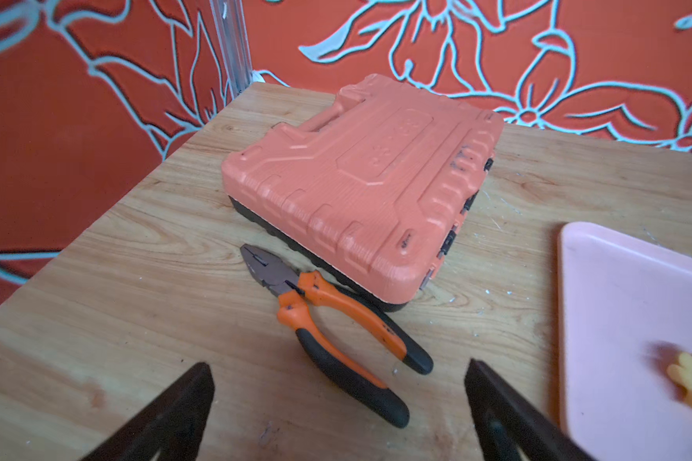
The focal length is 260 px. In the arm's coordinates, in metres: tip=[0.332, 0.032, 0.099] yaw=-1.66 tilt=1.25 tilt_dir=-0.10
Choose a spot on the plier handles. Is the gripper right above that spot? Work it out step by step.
Plier handles: at (338, 364)
Where the gripper would land: (330, 425)
Gap right in the image ≈ 0.005 m
Gap up in the image ≈ 0.026 m
Image right, in the arm's axes = (cos(yaw), sin(yaw)) = (cos(-1.66), sin(-1.66)) = (-0.089, -0.996)
Image up, in the arm's axes = (-sin(yaw), cos(yaw)) = (0.996, -0.089)
Move = gap right × image right + gap up × image up = 0.005 × (-0.089, -0.996) + 0.026 × (0.996, -0.089) = (0.025, -0.007) m
New position = tip + move = (0.332, 0.032) + (0.025, -0.007) = (0.357, 0.025) m
Distance to move = √(0.025² + (-0.007)²) = 0.026 m
Lined up (within 0.02 m)? 0.026 ≥ 0.02, so no
